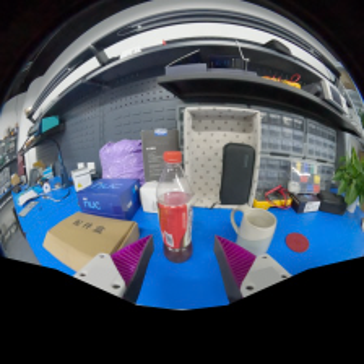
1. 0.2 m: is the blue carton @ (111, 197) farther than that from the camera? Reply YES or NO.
YES.
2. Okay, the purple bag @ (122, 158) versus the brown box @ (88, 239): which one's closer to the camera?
The brown box, by the look of it.
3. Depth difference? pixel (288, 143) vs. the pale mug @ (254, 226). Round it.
0.21 m, approximately.
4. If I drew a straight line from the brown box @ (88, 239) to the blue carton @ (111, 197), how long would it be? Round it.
I'd say 0.17 m.
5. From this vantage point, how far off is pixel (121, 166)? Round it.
About 0.55 m from the camera.
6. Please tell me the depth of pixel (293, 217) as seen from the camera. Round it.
Around 0.40 m.
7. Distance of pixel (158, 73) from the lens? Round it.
It's roughly 0.60 m from the lens.
